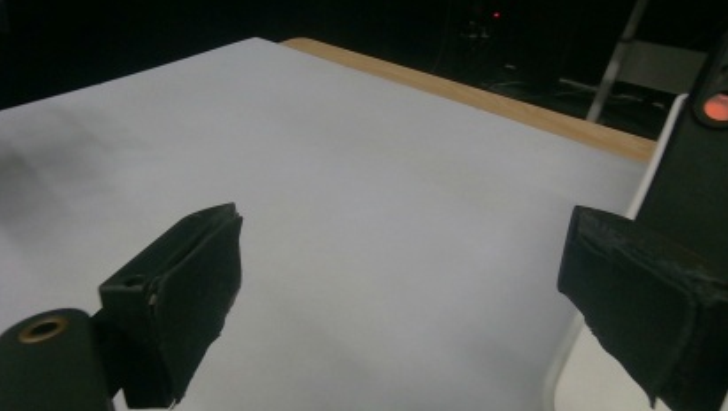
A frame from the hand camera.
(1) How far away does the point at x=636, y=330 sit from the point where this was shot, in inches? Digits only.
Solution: 2.8
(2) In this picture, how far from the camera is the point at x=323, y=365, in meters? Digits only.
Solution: 0.207
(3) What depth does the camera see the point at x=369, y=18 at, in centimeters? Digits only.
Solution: 150.6
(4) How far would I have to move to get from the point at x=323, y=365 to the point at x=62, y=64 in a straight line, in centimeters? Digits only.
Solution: 104.1
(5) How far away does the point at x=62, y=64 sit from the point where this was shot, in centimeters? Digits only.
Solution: 88.0
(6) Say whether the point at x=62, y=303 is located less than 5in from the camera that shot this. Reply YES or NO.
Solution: NO
